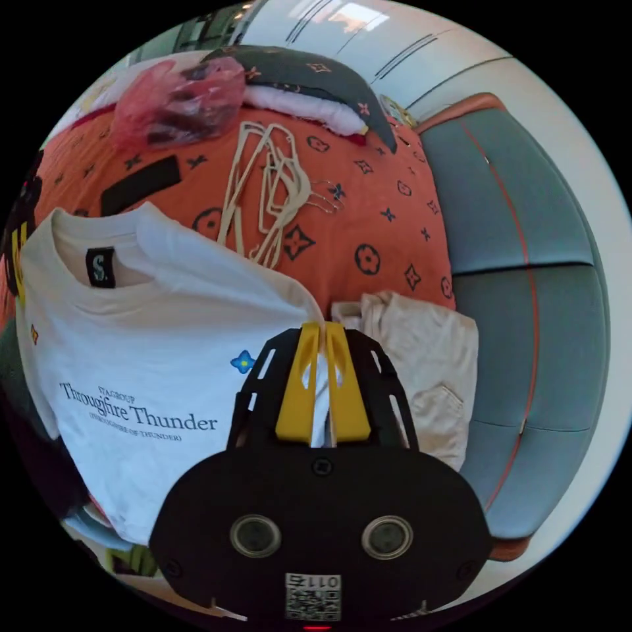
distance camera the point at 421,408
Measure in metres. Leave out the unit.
0.246
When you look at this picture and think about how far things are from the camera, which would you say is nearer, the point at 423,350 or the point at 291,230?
point at 423,350
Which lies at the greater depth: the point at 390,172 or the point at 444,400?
point at 390,172
